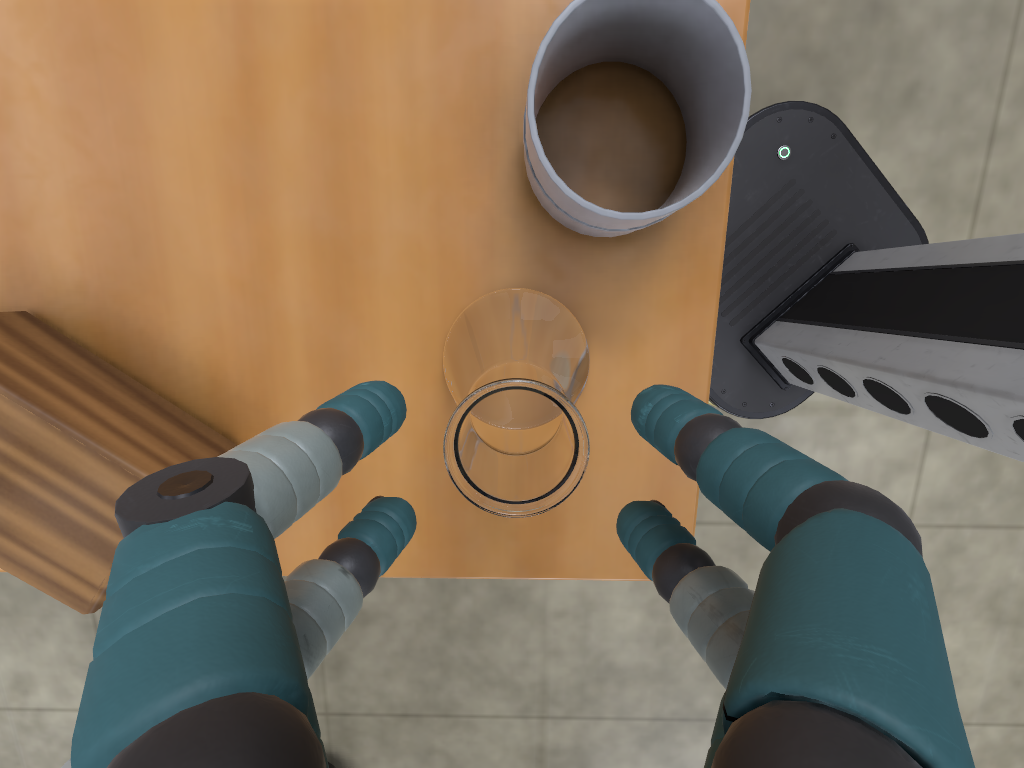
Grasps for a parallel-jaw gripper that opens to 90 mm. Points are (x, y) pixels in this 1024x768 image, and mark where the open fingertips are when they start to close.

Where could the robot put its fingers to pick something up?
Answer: [[422, 417], [609, 417]]

